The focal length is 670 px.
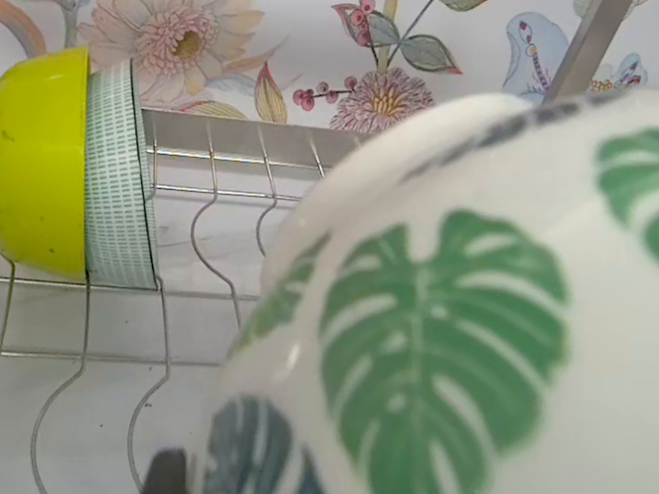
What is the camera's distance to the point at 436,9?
0.53 meters

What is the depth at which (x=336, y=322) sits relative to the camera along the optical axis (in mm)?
67

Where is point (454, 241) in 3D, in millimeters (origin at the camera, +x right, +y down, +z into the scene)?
(11, -1, 64)

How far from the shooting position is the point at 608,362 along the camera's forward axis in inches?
2.13

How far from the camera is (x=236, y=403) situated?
0.246 ft

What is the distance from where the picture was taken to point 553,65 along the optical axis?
588 mm

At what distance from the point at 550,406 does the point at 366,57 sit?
0.51 metres

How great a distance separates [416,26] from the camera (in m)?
0.54

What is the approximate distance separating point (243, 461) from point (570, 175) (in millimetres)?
40

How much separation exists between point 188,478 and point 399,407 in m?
0.04

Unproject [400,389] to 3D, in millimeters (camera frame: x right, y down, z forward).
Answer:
(5, 10, 60)

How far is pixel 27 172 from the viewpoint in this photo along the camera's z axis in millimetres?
274

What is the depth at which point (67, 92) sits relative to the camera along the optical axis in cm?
28.1

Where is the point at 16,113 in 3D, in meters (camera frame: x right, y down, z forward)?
(-0.140, -0.055, 0.276)

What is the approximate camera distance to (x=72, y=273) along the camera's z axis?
0.31 m
